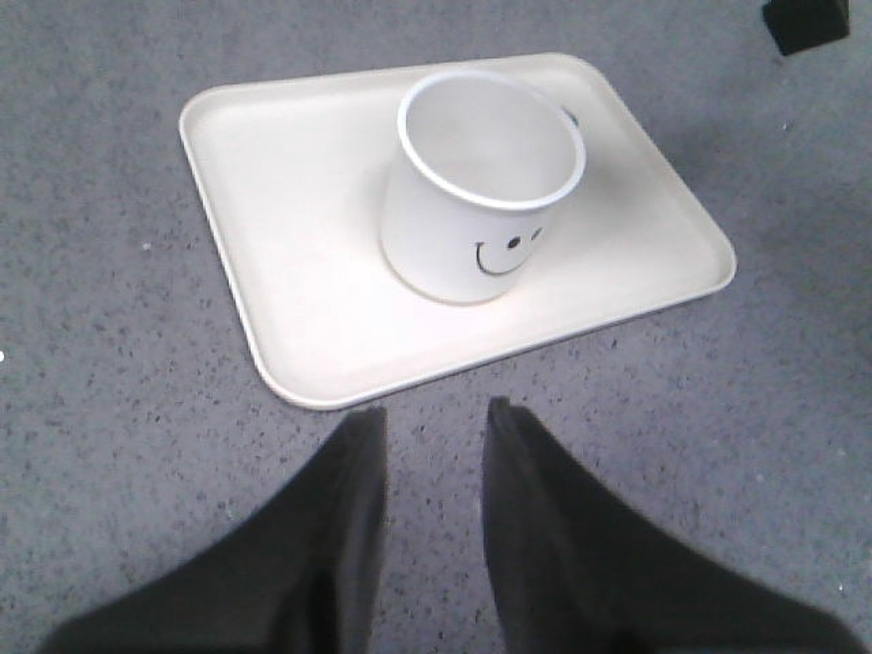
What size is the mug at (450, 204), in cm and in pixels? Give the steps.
Actual size: about 12.0 cm
Opposite edges: (403, 278), (527, 84)
Size in the image = sqrt((527 - 403)^2 + (278 - 84)^2) = 230 px
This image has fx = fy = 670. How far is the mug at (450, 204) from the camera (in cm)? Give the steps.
Depth = focal length * actual size / size in the image = 670 * 12.0 / 230 = 35.0 cm
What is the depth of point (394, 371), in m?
0.338
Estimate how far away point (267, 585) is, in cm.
6.5
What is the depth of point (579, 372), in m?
0.364
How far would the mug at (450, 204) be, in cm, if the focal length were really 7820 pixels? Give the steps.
Depth = focal length * actual size / size in the image = 7820 * 12.0 / 230 = 408.0 cm
